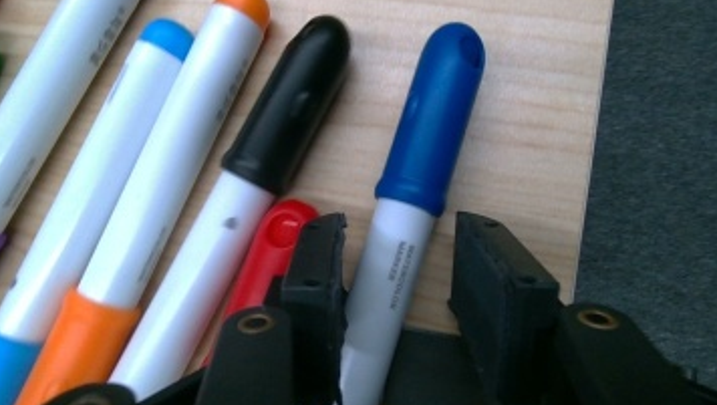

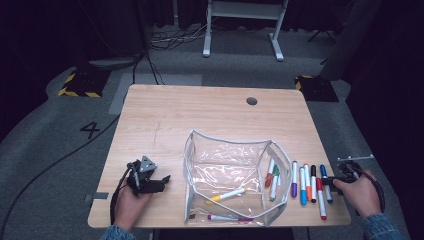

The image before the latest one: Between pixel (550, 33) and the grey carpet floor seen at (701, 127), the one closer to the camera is pixel (550, 33).
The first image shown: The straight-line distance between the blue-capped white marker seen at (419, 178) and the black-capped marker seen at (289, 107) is 4 cm.
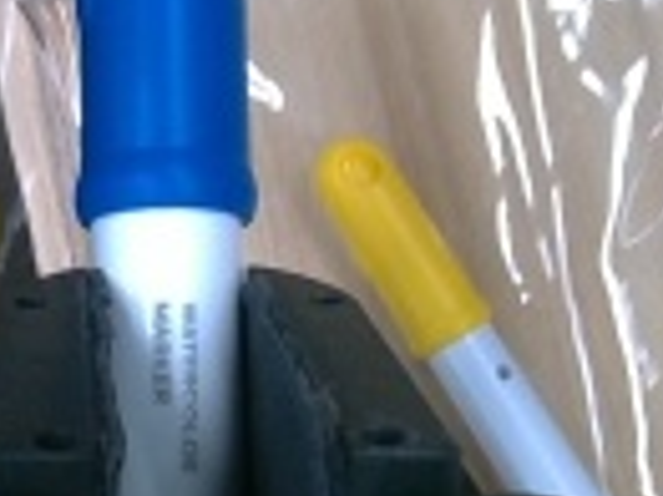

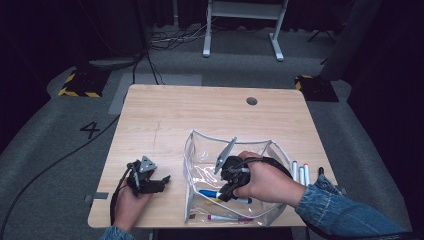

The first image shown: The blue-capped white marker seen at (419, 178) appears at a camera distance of 10 cm.
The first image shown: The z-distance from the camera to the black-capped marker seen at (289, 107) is 11 cm.
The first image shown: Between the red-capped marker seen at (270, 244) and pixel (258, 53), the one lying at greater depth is pixel (258, 53).
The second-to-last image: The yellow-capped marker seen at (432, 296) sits 23 cm from the camera.
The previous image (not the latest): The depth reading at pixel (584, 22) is 24 cm.
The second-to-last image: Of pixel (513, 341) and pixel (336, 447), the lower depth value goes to pixel (336, 447).
